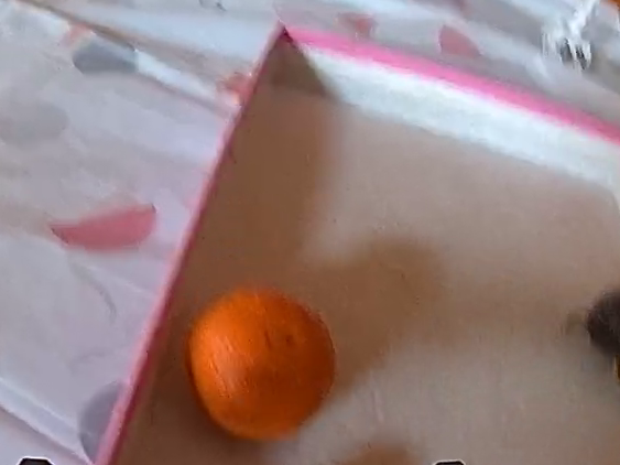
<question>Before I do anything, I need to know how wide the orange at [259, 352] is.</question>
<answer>0.036 meters.</answer>
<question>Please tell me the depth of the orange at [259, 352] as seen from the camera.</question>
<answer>0.162 meters.</answer>
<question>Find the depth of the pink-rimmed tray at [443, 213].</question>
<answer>0.260 meters.</answer>
